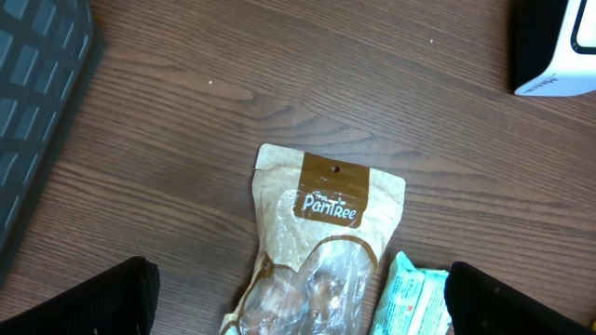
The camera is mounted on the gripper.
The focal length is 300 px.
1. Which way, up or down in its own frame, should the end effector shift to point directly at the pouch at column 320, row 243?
Down
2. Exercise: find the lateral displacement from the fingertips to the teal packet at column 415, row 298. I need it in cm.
11.2 cm right
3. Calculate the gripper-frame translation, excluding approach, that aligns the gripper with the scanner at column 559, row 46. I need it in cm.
23.7 cm right, then 5.2 cm up
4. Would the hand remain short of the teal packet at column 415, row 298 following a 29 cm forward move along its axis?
No
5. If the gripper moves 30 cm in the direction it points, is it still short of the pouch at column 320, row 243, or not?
No
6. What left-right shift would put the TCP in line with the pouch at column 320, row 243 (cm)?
2.1 cm right
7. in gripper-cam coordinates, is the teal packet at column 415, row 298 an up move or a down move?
Down
